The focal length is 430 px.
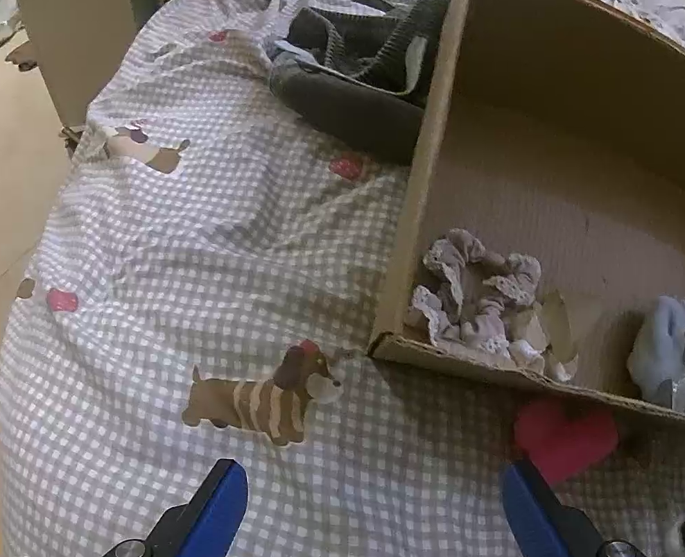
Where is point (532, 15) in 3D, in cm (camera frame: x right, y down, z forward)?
(9.1, -13.9, 17.3)

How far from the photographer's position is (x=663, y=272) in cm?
22.4

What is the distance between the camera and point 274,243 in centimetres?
24.1

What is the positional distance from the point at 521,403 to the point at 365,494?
9.0 centimetres

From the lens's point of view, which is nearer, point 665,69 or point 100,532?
point 100,532

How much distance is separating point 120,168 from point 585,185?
1.017 ft

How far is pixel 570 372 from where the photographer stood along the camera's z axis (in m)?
0.201

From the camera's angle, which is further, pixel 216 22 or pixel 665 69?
pixel 216 22

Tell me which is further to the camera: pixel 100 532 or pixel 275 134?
pixel 275 134

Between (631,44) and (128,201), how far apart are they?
0.305m

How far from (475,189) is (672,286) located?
0.490ft

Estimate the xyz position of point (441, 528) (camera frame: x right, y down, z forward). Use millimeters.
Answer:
(41, 104, 154)

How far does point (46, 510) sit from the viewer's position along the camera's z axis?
136 mm

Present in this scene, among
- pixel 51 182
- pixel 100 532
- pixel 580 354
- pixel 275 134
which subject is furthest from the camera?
pixel 51 182

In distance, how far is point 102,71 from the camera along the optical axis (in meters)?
0.683

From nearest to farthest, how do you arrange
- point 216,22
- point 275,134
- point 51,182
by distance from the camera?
point 275,134 < point 216,22 < point 51,182

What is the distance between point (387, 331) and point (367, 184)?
0.159 meters

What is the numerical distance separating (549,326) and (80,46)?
35.44 inches

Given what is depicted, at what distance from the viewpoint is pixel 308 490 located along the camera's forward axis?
0.518 feet

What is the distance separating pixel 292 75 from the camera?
0.262 metres

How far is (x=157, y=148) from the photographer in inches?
10.88

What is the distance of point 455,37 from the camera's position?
0.461 ft

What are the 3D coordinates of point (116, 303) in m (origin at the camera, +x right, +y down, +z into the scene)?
(-0.124, 0.009, 0.211)
